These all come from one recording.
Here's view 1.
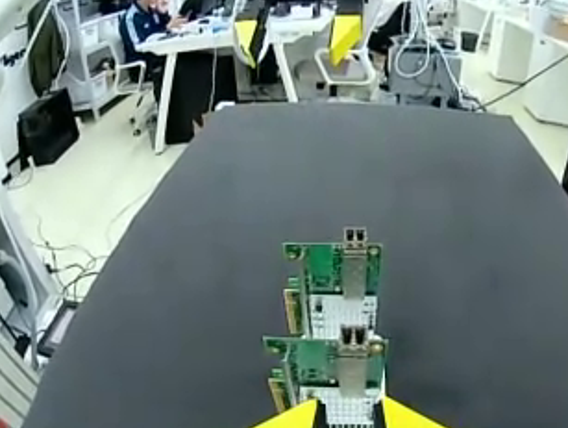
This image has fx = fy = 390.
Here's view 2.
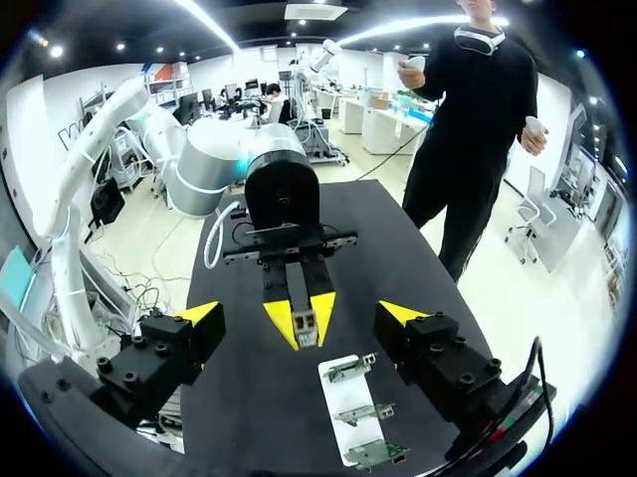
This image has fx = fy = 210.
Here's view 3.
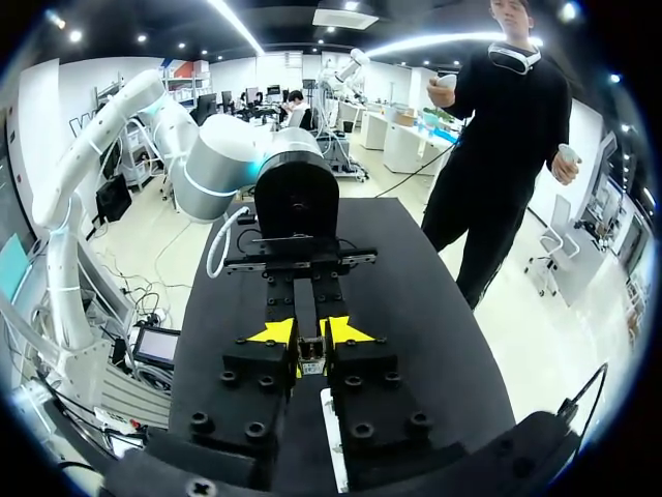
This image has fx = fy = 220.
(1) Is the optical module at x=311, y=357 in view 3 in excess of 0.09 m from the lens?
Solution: yes
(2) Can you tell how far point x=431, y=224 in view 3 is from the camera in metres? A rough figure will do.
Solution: Maybe 1.0 m.
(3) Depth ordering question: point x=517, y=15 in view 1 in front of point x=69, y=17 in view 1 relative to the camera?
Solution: no
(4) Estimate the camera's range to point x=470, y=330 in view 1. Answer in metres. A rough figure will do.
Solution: Somewhere near 0.3 m.
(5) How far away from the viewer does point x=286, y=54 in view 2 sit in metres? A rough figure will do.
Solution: About 4.3 m.
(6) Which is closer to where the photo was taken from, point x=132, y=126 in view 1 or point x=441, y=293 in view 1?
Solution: Closer: point x=441, y=293 in view 1
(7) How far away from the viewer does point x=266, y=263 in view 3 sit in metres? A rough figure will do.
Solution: 0.2 m.
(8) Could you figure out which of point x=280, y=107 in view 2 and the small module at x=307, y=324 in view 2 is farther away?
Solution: Probably point x=280, y=107 in view 2.
